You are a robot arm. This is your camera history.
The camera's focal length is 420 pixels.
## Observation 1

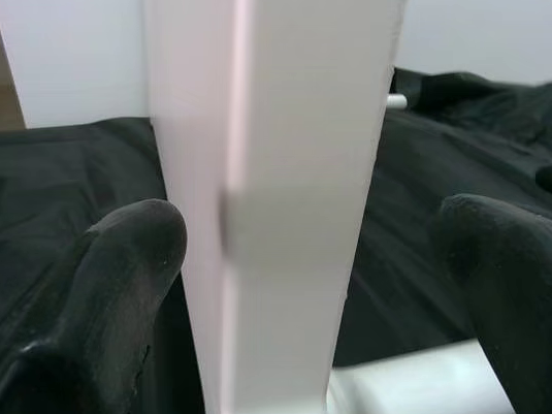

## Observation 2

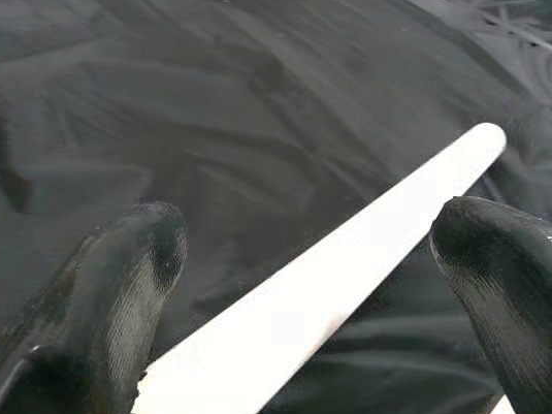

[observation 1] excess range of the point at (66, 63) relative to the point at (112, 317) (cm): 45.0
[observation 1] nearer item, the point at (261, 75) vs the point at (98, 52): point at (261, 75)
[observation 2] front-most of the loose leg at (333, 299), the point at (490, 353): point at (490, 353)
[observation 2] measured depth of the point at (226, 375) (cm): 14.3
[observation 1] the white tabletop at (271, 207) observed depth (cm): 10.1
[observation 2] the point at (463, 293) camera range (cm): 9.0
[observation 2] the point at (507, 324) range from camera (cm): 7.4
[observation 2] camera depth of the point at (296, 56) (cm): 36.0
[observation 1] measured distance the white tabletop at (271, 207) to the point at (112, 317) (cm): 4.7
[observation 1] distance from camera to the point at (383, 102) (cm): 9.8
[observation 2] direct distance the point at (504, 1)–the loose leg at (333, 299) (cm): 57.1
